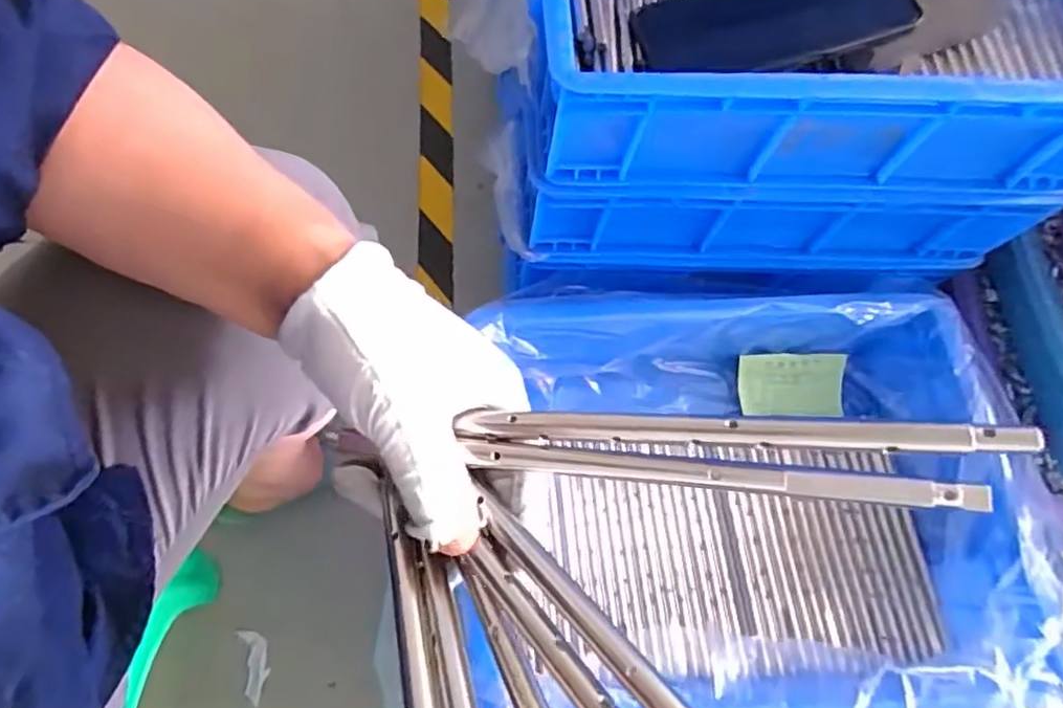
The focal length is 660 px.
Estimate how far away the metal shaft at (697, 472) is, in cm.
20.8
